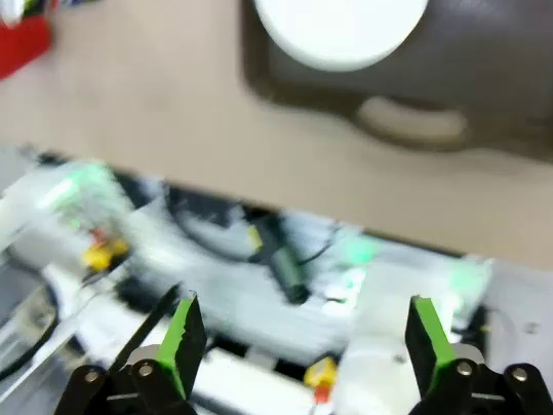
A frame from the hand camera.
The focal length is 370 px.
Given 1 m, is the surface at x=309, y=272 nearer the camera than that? Yes
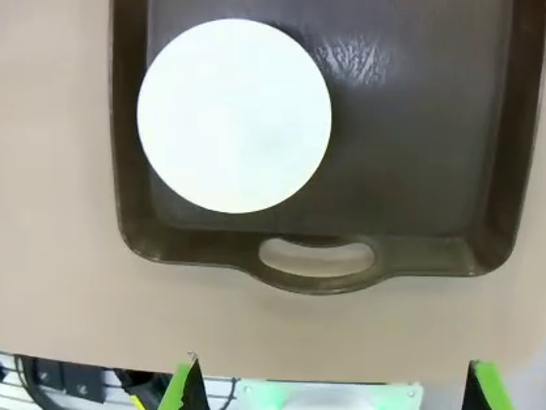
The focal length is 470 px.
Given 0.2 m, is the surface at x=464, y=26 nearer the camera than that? No
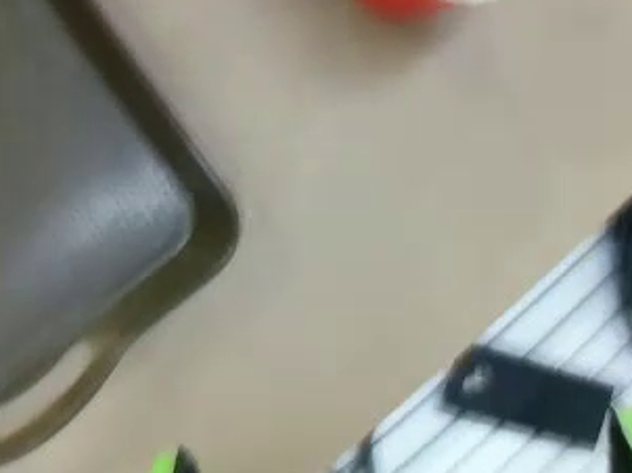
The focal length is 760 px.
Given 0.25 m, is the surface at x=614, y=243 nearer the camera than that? No
